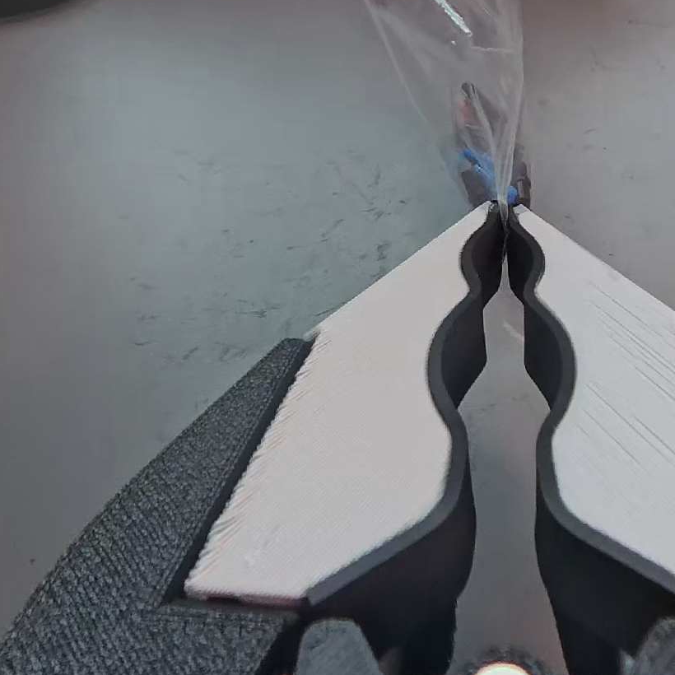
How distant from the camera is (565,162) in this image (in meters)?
0.20

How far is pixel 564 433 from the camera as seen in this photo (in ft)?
0.25

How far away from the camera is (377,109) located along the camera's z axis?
232 millimetres

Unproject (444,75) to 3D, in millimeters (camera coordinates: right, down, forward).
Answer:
(33, -80, 192)

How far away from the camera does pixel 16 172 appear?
0.26 m

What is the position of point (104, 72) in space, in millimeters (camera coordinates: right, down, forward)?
(-82, -103, 276)

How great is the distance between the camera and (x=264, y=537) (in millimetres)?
75

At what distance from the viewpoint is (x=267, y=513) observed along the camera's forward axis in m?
0.08

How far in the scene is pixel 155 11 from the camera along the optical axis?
28.5 centimetres

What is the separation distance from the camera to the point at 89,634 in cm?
7.1

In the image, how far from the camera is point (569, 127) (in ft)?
0.68
